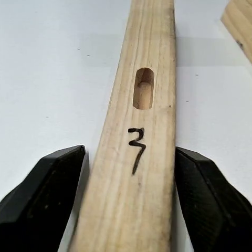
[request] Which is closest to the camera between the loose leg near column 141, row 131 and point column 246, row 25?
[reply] The loose leg near column 141, row 131.
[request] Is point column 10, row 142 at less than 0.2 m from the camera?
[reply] Yes.
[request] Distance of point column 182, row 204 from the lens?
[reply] 7.8 cm.
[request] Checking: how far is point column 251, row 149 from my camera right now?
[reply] 10.4 cm.
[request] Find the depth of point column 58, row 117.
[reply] 11.8 cm.
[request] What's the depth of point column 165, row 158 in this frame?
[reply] 7.4 cm.
